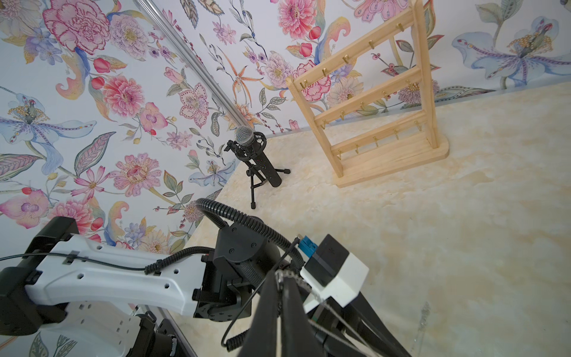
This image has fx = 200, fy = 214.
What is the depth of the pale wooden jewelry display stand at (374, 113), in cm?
39.7
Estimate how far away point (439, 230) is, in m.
0.339
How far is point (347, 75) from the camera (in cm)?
59.2
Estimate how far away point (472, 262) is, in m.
0.292
